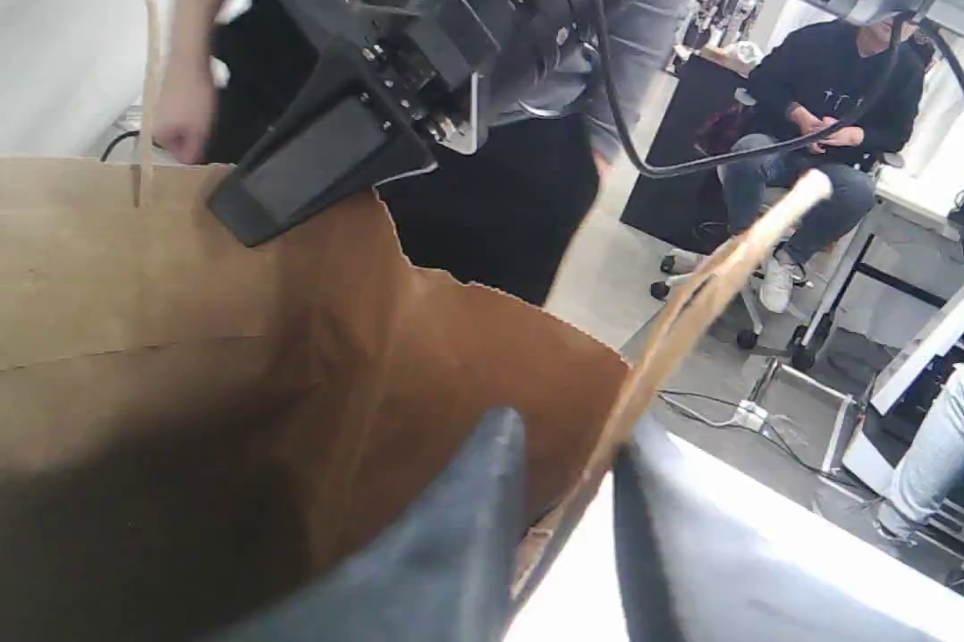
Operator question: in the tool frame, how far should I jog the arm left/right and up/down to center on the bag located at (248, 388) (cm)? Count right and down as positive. -11.2, 6.7
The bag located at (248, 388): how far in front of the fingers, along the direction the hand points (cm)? 15.3
